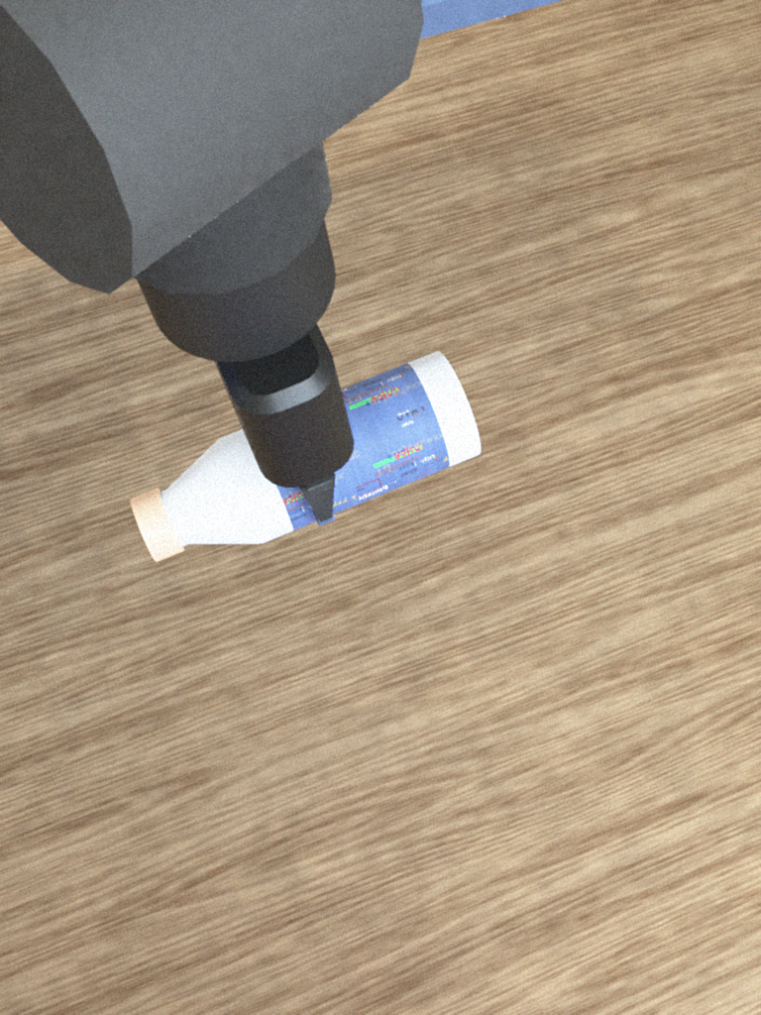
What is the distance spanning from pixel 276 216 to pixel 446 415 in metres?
0.185

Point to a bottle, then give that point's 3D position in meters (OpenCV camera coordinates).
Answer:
(388,454), at (0.004, -0.023, 0.574)

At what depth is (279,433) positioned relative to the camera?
473mm

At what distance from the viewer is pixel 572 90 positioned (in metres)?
1.954

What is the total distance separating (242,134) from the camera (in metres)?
0.353

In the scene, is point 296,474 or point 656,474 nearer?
point 296,474

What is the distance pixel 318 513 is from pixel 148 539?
7.6cm

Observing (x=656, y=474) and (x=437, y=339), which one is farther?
(x=437, y=339)

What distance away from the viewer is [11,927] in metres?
1.295

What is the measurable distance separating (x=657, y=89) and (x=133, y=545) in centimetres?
104.6

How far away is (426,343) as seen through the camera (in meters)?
1.694

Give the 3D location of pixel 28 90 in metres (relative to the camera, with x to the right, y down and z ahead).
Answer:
(-0.088, -0.104, 0.332)

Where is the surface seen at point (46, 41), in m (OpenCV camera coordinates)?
(-0.079, -0.110, 0.314)

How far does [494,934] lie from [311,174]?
40.63 inches

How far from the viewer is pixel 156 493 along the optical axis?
0.580m

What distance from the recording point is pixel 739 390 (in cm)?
165.8

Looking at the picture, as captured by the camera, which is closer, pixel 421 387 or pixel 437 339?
pixel 421 387

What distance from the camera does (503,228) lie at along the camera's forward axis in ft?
5.915
